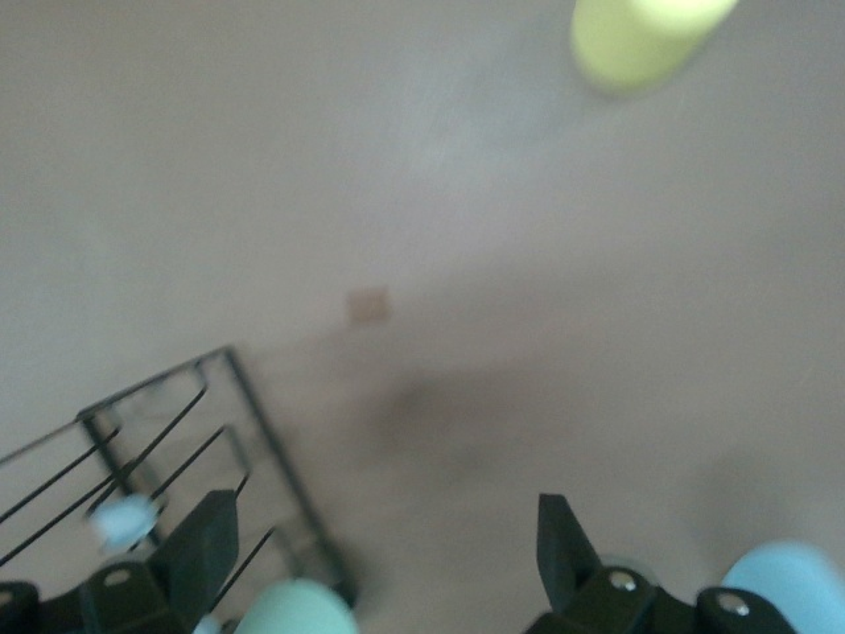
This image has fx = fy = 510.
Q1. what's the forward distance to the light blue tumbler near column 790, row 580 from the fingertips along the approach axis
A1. 6.3 in

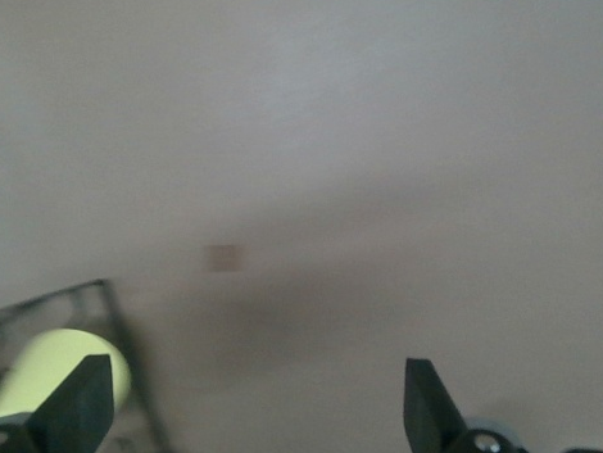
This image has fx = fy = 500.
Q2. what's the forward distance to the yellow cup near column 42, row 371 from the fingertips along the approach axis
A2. 5.1 in

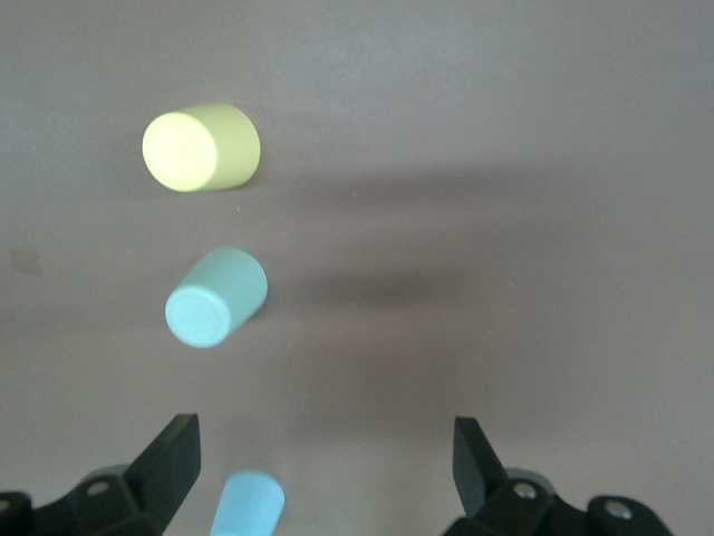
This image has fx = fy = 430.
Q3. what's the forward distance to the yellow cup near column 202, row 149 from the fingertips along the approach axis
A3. 6.5 in

